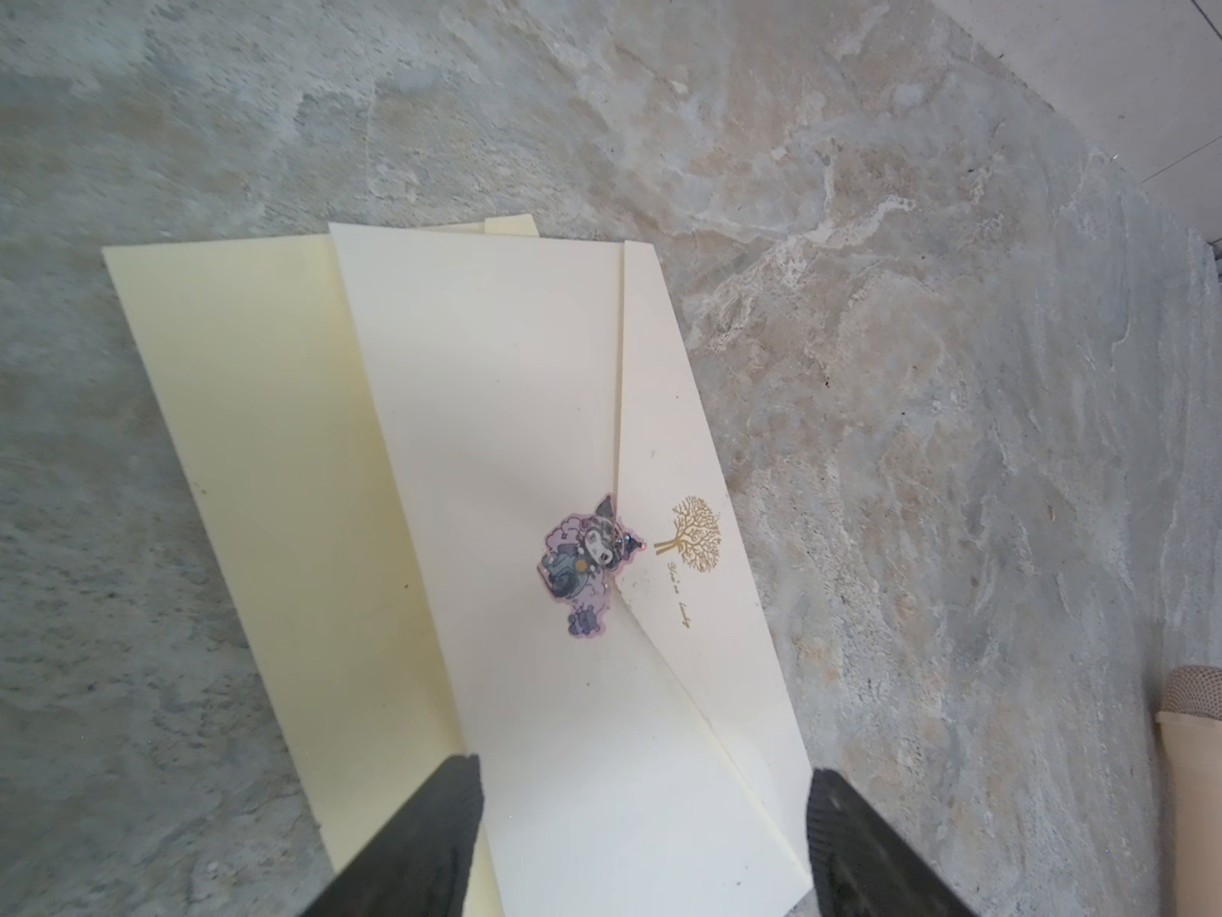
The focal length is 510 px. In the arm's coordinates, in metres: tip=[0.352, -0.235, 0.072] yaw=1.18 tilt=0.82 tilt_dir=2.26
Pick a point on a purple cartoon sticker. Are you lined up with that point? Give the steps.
Purple cartoon sticker: pixel (587, 545)
Where the gripper would land if lowered vertically: (546, 730)
Gap right in the image: about 0.012 m
Gap up in the image: about 0.049 m
Image right, in the arm's axes = (cos(yaw), sin(yaw)) = (cos(1.18), sin(1.18)) = (0.381, 0.925)
Image up, in the arm's axes = (-sin(yaw), cos(yaw)) = (-0.925, 0.381)
Move = gap right * image right + gap up * image up = 0.012 * (0.381, 0.925) + 0.049 * (-0.925, 0.381) = (-0.041, 0.030) m
New position = tip + move = (0.352, -0.235) + (-0.041, 0.030) = (0.311, -0.205) m
Length of the move = sqrt((-0.041)^2 + 0.030^2) = 0.051 m
Lined up (within 0.02 m)? 0.051 >= 0.02, so no
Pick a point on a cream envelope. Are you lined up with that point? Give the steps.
Cream envelope: pixel (633, 730)
Where the gripper would land if lowered vertically: (546, 730)
Gap right in the image: about 0.028 m
Gap up in the image: about -0.002 m
Image right, in the arm's axes = (cos(yaw), sin(yaw)) = (cos(1.18), sin(1.18)) = (0.381, 0.925)
Image up, in the arm's axes = (-sin(yaw), cos(yaw)) = (-0.925, 0.381)
Move = gap right * image right + gap up * image up = 0.028 * (0.381, 0.925) + (-0.002) * (-0.925, 0.381) = (0.013, 0.025) m
New position = tip + move = (0.352, -0.235) + (0.013, 0.025) = (0.365, -0.210) m
Length of the move = sqrt(0.013^2 + 0.025^2) = 0.028 m
Lined up (within 0.02 m)? 0.028 >= 0.02, so no
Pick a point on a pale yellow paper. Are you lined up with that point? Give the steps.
Pale yellow paper: pixel (236, 310)
Where the gripper would land if lowered vertically: (546, 730)
Gap right in the image: about -0.085 m
Gap up in the image: about 0.101 m
Image right, in the arm's axes = (cos(yaw), sin(yaw)) = (cos(1.18), sin(1.18)) = (0.381, 0.925)
Image up, in the arm's axes = (-sin(yaw), cos(yaw)) = (-0.925, 0.381)
Move = gap right * image right + gap up * image up = -0.085 * (0.381, 0.925) + 0.101 * (-0.925, 0.381) = (-0.126, -0.040) m
New position = tip + move = (0.352, -0.235) + (-0.126, -0.040) = (0.226, -0.275) m
Length of the move = sqrt((-0.126)^2 + (-0.040)^2) = 0.132 m
Lined up (within 0.02 m)? 0.132 >= 0.02, so no
